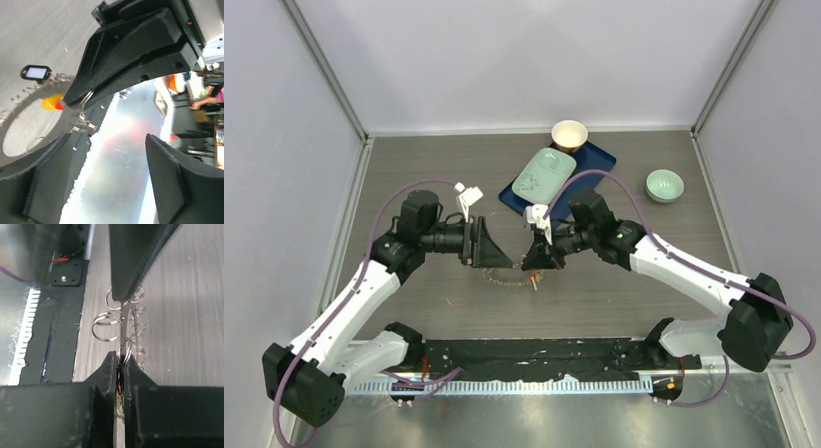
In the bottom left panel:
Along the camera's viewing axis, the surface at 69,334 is 36.5 cm out.
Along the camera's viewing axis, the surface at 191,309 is 33.1 cm out.
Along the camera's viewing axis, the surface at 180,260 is 36.5 cm out.
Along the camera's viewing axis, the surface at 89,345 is 35.0 cm out.
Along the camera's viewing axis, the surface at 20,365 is 36.5 cm out.
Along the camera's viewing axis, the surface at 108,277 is 38.8 cm out.
